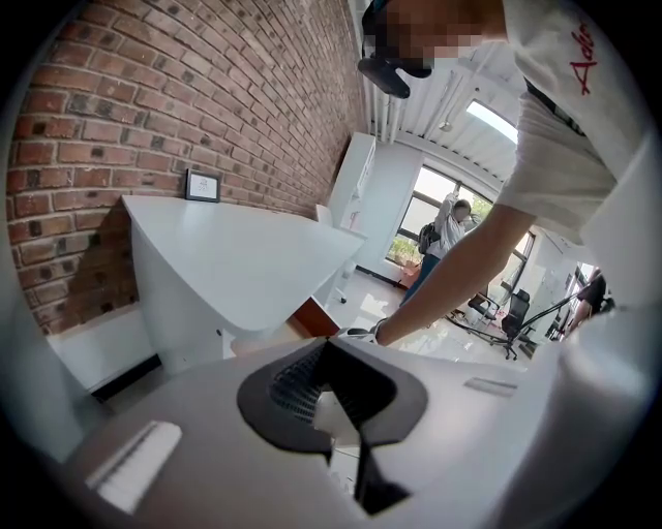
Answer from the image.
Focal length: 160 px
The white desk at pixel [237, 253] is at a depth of 218 millimetres.
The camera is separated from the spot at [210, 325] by 153 millimetres.
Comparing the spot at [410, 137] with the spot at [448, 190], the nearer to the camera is the spot at [410, 137].
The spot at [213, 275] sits 145 millimetres from the camera.
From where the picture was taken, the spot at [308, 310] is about 480 millimetres away.
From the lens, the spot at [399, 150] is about 2518 millimetres away.
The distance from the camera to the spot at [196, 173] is 425 millimetres.
